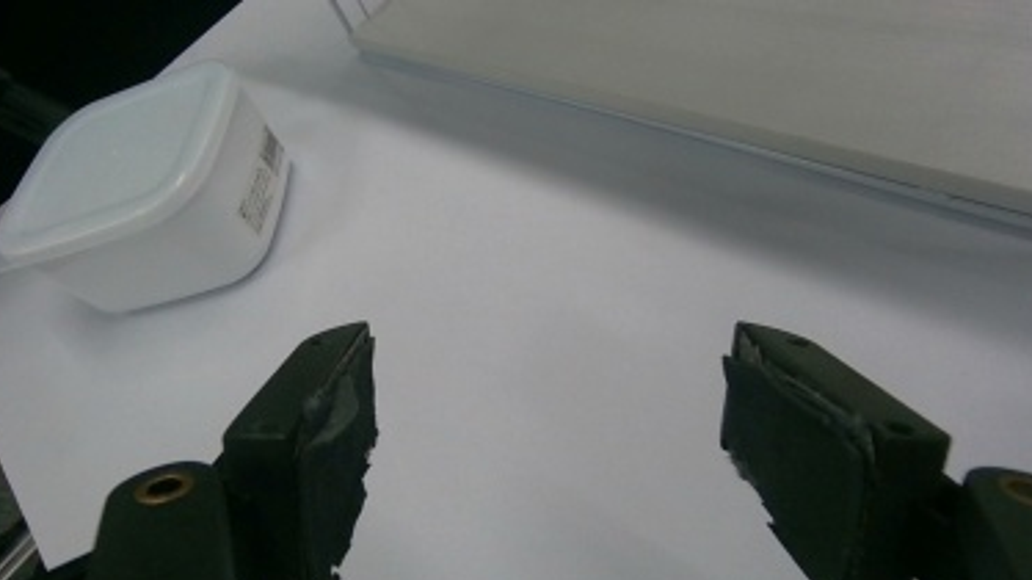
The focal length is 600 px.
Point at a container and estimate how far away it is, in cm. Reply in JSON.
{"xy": [147, 200], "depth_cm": 25.3}
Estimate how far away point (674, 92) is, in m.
0.253
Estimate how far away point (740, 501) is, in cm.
17.7
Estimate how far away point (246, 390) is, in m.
0.268
